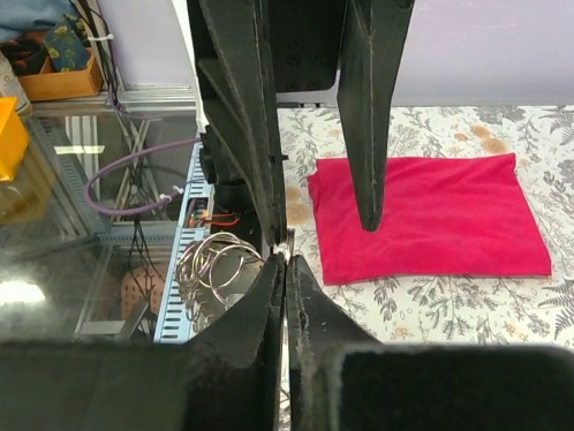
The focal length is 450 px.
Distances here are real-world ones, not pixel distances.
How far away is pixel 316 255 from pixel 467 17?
1.629 feet

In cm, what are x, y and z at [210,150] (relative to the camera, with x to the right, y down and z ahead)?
(-8.9, -7.6, 52.3)

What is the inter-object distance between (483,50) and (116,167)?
2.176ft

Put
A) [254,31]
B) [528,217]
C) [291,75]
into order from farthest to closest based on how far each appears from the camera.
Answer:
1. [528,217]
2. [291,75]
3. [254,31]

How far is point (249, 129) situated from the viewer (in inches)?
5.80

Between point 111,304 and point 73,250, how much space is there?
0.11 meters

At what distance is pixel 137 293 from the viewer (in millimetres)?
559

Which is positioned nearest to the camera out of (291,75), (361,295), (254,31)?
(254,31)

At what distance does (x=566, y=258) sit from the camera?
580mm

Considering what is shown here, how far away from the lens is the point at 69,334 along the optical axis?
0.52 metres

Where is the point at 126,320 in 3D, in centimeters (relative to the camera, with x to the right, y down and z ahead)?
(-19.0, 12.4, 53.4)

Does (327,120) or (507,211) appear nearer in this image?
(507,211)

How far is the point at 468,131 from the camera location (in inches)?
29.54

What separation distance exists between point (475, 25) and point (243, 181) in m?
0.51

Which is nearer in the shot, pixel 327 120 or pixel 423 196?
pixel 423 196

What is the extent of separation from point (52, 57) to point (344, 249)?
661 mm

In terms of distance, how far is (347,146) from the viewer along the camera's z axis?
0.18 m

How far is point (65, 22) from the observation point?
855 millimetres

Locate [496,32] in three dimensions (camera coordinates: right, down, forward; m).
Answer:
(0.364, -0.318, 0.770)

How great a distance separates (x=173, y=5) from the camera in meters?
0.47

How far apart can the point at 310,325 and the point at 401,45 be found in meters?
0.10

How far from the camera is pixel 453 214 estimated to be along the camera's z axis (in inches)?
24.08

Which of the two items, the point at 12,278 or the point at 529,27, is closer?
the point at 12,278
